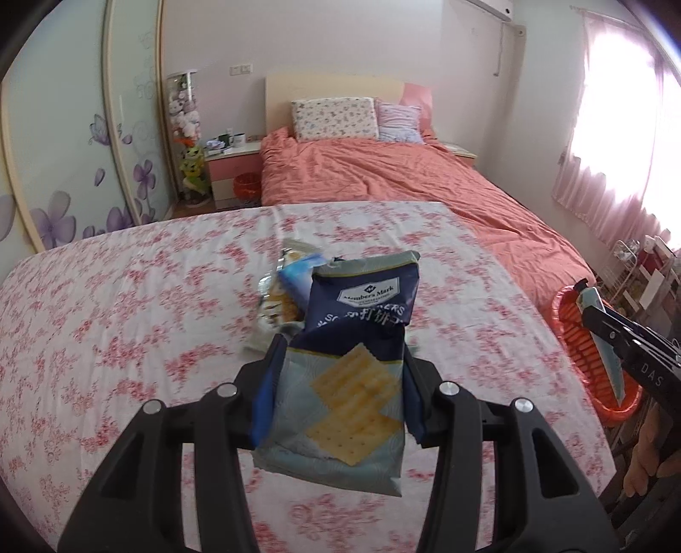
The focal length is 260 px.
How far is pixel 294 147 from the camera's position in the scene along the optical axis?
60.17 inches

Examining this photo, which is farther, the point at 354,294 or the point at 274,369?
the point at 354,294

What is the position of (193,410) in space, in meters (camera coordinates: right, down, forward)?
(-0.044, 0.041, 0.064)

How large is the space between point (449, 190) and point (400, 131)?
38.43 inches

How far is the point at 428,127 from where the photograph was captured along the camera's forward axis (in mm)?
2033

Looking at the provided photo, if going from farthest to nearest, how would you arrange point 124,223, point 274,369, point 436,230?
point 124,223, point 436,230, point 274,369

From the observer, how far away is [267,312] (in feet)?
0.778

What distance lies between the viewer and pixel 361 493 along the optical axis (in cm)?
14.3

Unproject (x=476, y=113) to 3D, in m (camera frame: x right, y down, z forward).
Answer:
(1.503, -1.792, 2.137)

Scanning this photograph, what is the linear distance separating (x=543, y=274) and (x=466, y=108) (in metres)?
2.299

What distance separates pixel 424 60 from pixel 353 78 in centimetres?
75.5

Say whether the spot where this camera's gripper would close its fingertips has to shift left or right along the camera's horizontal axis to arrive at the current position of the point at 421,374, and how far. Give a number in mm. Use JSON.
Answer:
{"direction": "right", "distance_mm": 29}

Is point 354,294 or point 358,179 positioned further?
point 358,179

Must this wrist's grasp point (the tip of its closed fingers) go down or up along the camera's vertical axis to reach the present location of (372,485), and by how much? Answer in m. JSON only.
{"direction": "down", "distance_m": 0.036}

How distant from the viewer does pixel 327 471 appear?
7.1 centimetres

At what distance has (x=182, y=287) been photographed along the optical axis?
0.928 ft

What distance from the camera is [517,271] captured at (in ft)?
2.426

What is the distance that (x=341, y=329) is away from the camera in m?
0.099

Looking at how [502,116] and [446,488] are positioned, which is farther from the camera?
[502,116]

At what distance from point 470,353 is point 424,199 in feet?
3.333

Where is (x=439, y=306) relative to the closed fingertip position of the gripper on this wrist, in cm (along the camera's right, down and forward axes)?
(11.8, -0.2, 15.7)

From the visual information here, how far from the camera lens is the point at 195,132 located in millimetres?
1565

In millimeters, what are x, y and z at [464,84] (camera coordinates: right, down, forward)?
(1279, -1969, 1885)

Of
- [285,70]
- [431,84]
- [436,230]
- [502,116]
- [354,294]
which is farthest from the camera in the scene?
[502,116]

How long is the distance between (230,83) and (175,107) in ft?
1.544

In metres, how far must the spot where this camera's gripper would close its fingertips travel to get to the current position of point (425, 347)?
0.148

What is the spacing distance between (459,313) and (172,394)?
0.313 meters
